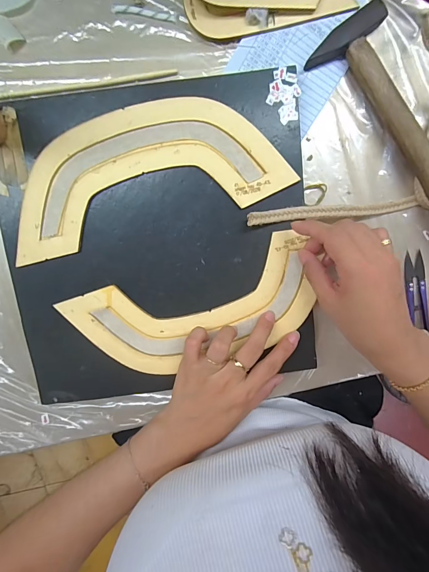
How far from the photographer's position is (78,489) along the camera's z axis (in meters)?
0.286

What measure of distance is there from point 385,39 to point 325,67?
2.50 inches

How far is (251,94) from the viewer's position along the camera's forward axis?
0.962 ft

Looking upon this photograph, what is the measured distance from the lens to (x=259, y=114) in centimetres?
29.4

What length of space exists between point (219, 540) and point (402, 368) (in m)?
0.192

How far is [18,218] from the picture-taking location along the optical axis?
1.024 ft

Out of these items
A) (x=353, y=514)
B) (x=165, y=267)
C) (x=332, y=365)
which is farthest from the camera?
(x=332, y=365)

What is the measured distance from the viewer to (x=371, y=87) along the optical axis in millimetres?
297

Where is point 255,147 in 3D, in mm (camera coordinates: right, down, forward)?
(39, -131, 296)

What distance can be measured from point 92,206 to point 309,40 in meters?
0.267

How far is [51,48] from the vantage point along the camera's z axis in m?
0.309

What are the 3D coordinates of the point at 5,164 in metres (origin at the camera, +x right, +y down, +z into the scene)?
(-0.203, -0.118, 0.304)

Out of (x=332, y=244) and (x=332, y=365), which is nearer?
(x=332, y=244)

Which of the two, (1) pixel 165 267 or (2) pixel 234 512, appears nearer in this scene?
(2) pixel 234 512

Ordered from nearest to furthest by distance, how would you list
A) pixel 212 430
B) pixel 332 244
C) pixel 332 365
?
pixel 332 244, pixel 212 430, pixel 332 365

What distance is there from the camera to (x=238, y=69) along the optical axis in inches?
12.19

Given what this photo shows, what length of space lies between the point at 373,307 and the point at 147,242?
8.51 inches

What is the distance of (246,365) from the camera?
0.288 meters

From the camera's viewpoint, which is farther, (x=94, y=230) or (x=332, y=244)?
(x=94, y=230)

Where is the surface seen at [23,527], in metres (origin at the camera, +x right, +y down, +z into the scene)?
(-0.169, 0.213, 0.276)

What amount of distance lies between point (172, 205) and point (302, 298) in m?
0.162

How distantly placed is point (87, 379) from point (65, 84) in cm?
30.6

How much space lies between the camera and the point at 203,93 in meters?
0.294
